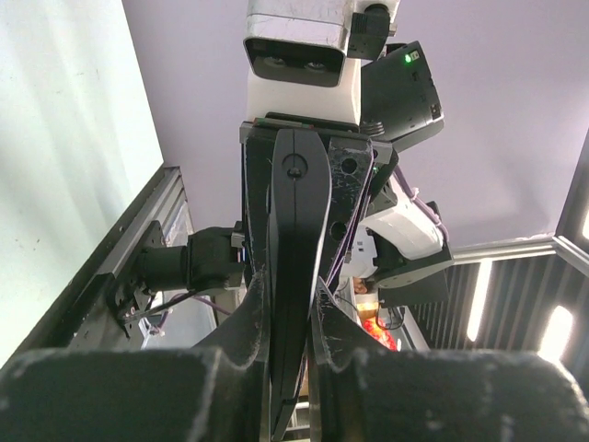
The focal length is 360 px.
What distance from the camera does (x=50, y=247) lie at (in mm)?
329

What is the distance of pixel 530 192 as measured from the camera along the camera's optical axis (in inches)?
33.78

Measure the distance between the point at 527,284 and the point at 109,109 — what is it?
10.339 ft

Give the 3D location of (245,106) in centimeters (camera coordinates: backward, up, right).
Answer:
(-71.6, 23.5, -10.5)

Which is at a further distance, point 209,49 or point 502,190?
point 502,190

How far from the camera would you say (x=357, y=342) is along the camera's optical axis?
0.271ft

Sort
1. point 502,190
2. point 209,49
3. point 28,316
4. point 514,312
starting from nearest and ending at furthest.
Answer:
1. point 28,316
2. point 209,49
3. point 502,190
4. point 514,312

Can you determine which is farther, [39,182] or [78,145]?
[78,145]

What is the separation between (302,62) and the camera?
159 mm

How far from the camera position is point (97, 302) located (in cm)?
38.6

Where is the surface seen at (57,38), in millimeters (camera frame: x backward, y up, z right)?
(-372, 194, -251)

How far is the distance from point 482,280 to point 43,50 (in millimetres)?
3514

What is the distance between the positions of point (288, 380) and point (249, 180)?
10.2 centimetres

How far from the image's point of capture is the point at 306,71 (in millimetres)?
166

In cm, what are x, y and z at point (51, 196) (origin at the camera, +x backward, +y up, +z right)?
(-33.9, 2.6, -23.4)

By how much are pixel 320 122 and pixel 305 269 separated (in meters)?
0.122

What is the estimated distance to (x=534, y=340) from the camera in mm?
2740

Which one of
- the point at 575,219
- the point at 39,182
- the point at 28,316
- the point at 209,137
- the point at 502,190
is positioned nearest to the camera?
the point at 28,316

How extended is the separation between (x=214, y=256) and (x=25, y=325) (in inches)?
8.81

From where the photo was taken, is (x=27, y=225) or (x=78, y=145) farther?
(x=78, y=145)

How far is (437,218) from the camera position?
1.540ft

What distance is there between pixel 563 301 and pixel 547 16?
2.398 m

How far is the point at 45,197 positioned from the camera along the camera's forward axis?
330 mm
